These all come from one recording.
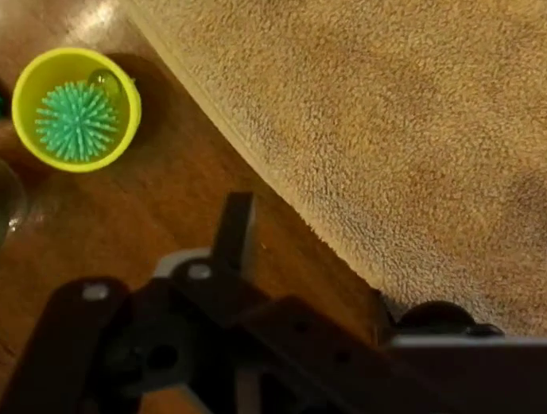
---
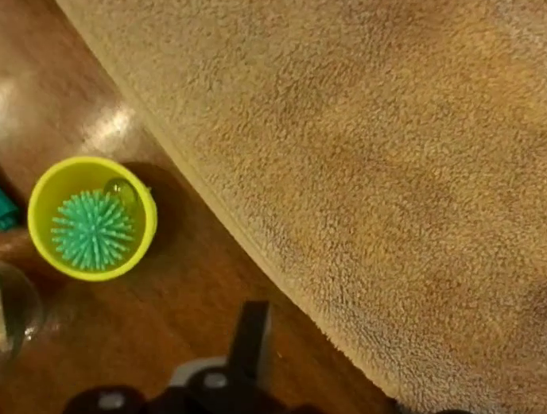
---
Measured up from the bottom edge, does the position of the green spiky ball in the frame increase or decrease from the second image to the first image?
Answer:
increase
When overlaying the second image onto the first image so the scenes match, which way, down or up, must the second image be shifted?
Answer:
up
